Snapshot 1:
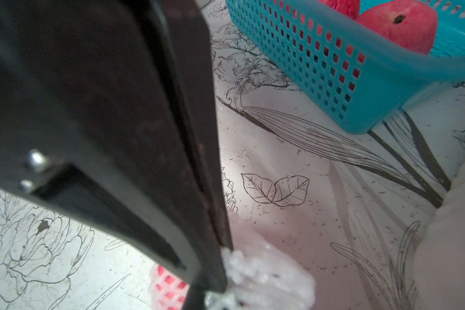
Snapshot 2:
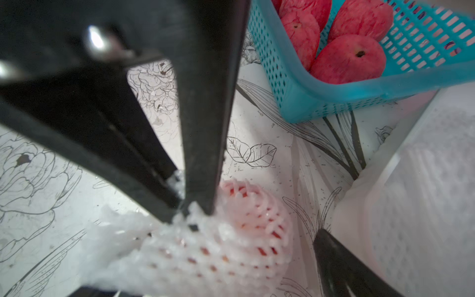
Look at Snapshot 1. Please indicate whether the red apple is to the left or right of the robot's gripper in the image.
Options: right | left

right

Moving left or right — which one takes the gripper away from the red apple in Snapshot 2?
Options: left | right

left

